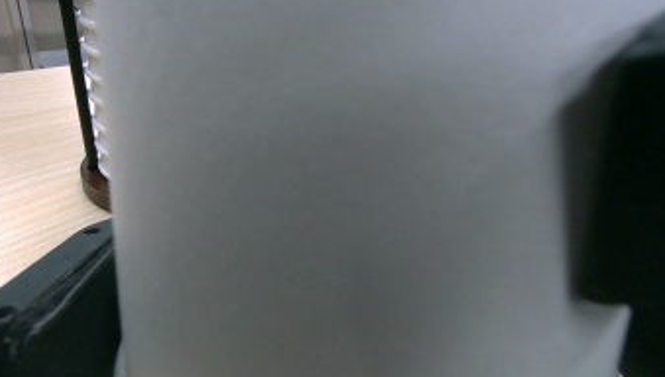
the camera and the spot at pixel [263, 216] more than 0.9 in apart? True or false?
true
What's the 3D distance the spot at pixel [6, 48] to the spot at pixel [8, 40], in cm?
approx 2.8 cm
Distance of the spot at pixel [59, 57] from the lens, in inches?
Around 59.3 in.
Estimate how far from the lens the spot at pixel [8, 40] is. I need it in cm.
It's about 140.5 cm away.
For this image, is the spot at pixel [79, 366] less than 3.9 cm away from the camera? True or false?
false
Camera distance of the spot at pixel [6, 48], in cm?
I'd estimate 141.1 cm.
